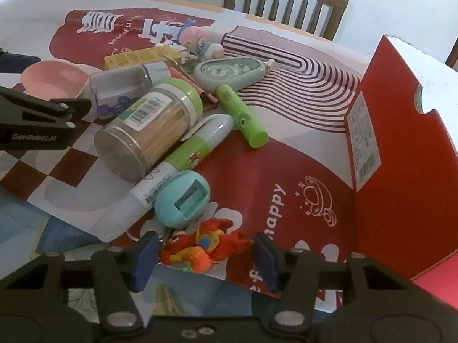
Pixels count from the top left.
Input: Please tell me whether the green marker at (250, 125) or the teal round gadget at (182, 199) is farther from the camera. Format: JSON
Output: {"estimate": "green marker"}
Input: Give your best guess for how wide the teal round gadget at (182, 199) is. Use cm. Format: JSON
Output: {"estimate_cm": 3.9}
